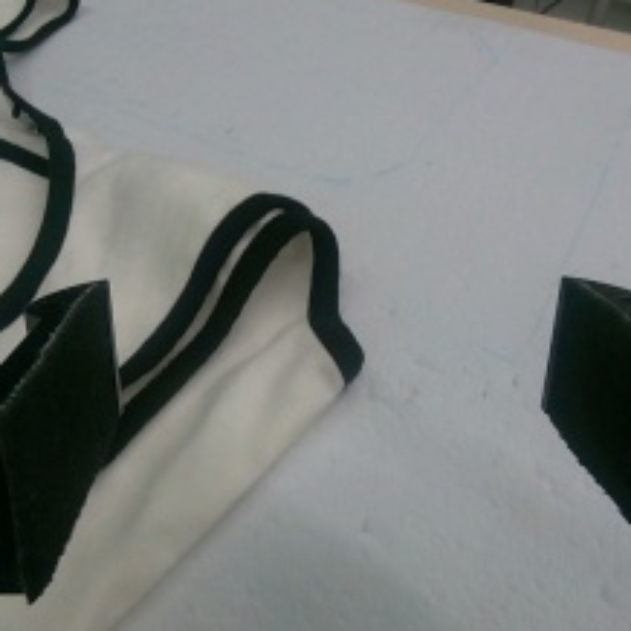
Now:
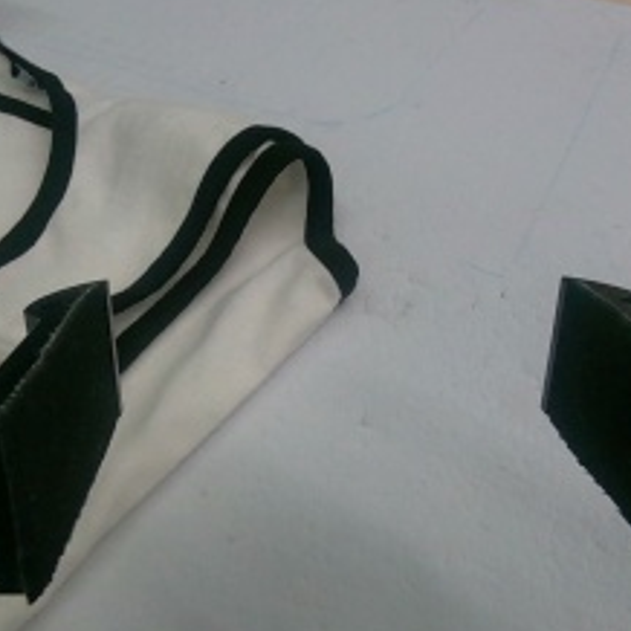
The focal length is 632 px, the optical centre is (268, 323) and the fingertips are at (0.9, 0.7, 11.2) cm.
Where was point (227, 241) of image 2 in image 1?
[226, 315]
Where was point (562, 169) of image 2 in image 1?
[579, 239]
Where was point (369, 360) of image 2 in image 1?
[372, 456]
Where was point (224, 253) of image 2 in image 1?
[223, 329]
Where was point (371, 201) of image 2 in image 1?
[378, 270]
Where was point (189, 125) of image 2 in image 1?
[192, 190]
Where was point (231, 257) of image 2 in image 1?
[230, 334]
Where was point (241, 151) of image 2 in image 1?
[245, 220]
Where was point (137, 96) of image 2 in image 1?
[139, 148]
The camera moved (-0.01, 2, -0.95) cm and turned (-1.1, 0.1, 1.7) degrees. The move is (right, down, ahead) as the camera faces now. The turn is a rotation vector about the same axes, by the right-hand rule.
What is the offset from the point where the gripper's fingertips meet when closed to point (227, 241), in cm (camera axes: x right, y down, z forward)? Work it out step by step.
In image 1: (226, 315)
Lens distortion: small
Corrected for the turn = (226, 315) rotated by (1.1, -0.1, -1.7) degrees = (224, 304)
Parallax in y = 304 − 241 = 63 px
Pixels from centre = 304 − 323 = -19 px
Depth = (focal length × move down − pixels from centre × move ahead) ÷ parallax = (632 × 2 − (-19) × (-0.95)) ÷ 63 = (1264 − 18.05) ÷ 63 = 1245.95 ÷ 63 = 19.8 cm
Right of the camera = (x − centre x) × depth ÷ focal length = (227 − 268) × 19.8 ÷ 632 = -1.3 cm
Down from the camera = (y − centre y) × depth ÷ focal length = (241 − 323) × 19.8 ÷ 632 = -2.6 cm
Offset = (right, down, depth) − fingertips = (-1.3, -2.6, 19.8) − (0.9, 0.7, 11.2) = (-2.2, -3.3, 8.6) cm
If I closed now, would that point be between the fingertips? no
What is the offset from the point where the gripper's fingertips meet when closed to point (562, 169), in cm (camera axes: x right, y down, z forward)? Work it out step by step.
In image 1: (579, 239)
Lens distortion: small
Corrected for the turn = (579, 239) rotated by (1.1, -0.1, -1.7) degrees = (576, 217)
Parallax in y = 217 − 169 = 48 px
Pixels from centre = 217 − 323 = -106 px
Depth = (focal length × move down − pixels from centre × move ahead) ÷ parallax = (632 × 2 − (-106) × (-0.95)) ÷ 48 = (1264 − 100.7) ÷ 48 = 1163.3 ÷ 48 = 24.2 cm
Right of the camera = (x − centre x) × depth ÷ focal length = (562 − 268) × 24.2 ÷ 632 = 11.3 cm
Down from the camera = (y − centre y) × depth ÷ focal length = (169 − 323) × 24.2 ÷ 632 = -5.9 cm
Offset = (right, down, depth) − fingertips = (11.3, -5.9, 24.2) − (0.9, 0.7, 11.2) = (10.4, -6.6, 13.0) cm
If I closed now, would that point be between the fingertips? no
